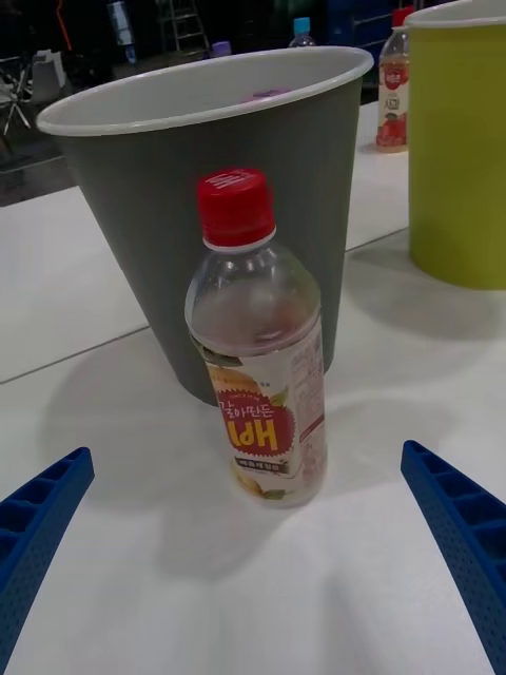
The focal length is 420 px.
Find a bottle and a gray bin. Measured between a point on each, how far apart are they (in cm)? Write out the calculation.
Bottle: pixel (258, 359), depth ≈ 18.8 cm
Gray bin: pixel (137, 210), depth ≈ 22.8 cm
Gap across the image ≈ 10.4 cm
Depth gap = 22.8 - 18.8 = 4.0 cm
Distance = sqrt(gap across the image^2 + depth gap^2) = sqrt(10.4^2 + 4.0^2) = 11.1 cm
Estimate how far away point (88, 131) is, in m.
0.197
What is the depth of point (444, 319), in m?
0.397
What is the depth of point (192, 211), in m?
0.219
